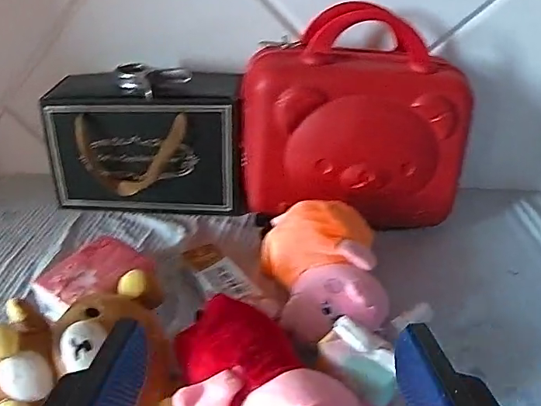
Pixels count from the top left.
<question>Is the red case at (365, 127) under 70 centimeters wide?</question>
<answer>yes</answer>
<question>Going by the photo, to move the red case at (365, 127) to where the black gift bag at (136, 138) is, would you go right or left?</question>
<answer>left</answer>
